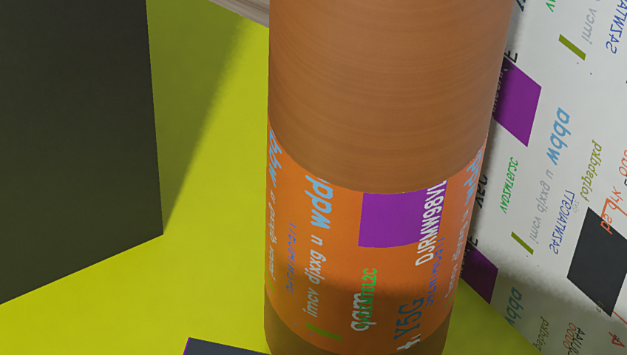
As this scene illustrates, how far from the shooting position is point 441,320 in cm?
63.1

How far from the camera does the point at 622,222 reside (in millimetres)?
570

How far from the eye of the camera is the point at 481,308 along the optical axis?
2.259 feet

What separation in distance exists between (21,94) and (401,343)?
0.638ft

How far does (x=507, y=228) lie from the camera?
0.641m

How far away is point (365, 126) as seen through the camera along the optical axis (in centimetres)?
50.4

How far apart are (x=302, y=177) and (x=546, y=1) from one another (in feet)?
0.375

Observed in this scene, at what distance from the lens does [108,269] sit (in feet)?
2.280

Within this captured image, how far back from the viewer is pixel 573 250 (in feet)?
1.994

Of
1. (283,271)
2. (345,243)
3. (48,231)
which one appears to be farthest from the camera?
(48,231)

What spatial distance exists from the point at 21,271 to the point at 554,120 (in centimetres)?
26.3

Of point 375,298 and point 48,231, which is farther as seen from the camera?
point 48,231

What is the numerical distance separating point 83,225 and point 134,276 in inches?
1.57

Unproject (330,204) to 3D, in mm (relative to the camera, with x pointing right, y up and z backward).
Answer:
(7, -10, -544)

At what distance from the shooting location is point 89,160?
0.638 m

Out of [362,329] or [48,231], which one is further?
[48,231]

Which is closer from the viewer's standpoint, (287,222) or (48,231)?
(287,222)

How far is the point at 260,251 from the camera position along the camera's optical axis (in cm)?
70.5

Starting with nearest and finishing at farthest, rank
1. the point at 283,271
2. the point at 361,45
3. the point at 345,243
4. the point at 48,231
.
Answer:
1. the point at 361,45
2. the point at 345,243
3. the point at 283,271
4. the point at 48,231

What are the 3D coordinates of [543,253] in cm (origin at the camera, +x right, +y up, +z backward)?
(10.2, -3.4, -62.8)

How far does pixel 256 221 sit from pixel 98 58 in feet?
0.508

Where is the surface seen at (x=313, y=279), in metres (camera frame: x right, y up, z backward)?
(0.000, -0.042, -0.588)

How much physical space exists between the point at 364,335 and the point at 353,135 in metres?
0.129
